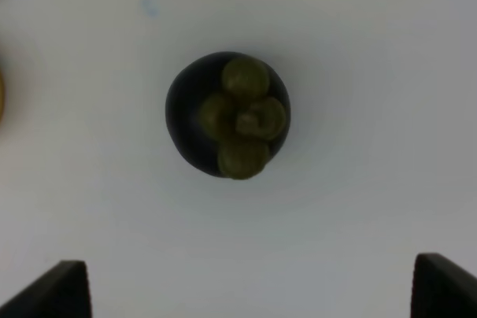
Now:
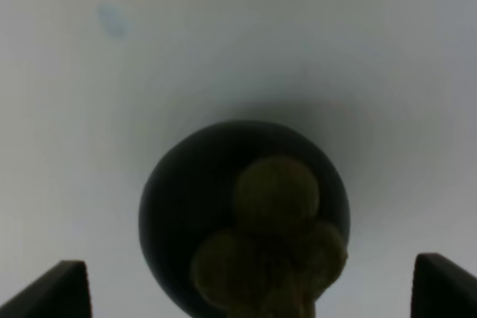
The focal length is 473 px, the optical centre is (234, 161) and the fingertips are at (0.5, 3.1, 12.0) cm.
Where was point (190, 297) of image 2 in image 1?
[192, 141]
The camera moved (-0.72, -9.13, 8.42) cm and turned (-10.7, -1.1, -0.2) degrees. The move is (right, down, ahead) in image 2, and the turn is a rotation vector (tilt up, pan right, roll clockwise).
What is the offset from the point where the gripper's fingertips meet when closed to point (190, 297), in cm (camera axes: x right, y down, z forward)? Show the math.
In image 1: (192, 141)
Lens distortion: small
With the camera's turn undone = (192, 141) rotated by (10.7, 1.1, 0.2) degrees = (200, 51)
Parallax in y = 51 - 297 = -246 px
Pixels from centre = 51 - 161 = -110 px
Depth = (focal length * move down - pixels from centre * move ahead) / parallax = (473 * (-9.13) - (-110) * 8.42) / (-246) = (-4318.49 - (-926.2)) / (-246) = -3392.29 / (-246) = 13.8 cm
Right of the camera = (x - centre x) * depth / focal length = (190 - 234) * 13.8 / 473 = -1.3 cm
Down from the camera = (y - centre y) * depth / focal length = (297 - 161) * 13.8 / 473 = 4.0 cm
Offset = (right, down, depth) - fingertips = (-1.3, 4.0, 13.8) - (0.5, 3.1, 12.0) = (-1.8, 0.9, 1.8) cm
Would closing now pinch that exact spot? maybe
